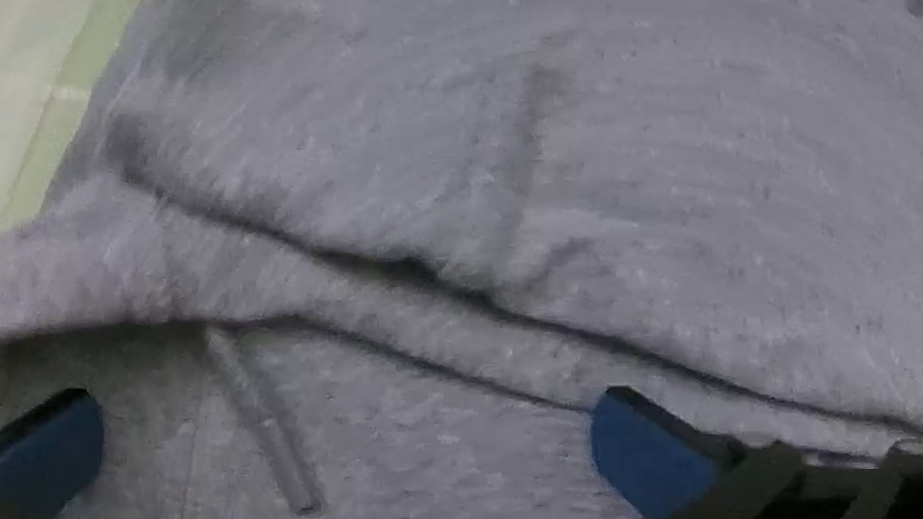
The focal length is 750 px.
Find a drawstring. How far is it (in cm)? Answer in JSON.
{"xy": [256, 402], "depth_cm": 15.0}
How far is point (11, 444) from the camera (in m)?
0.101
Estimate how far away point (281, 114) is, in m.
0.167
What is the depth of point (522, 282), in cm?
15.4
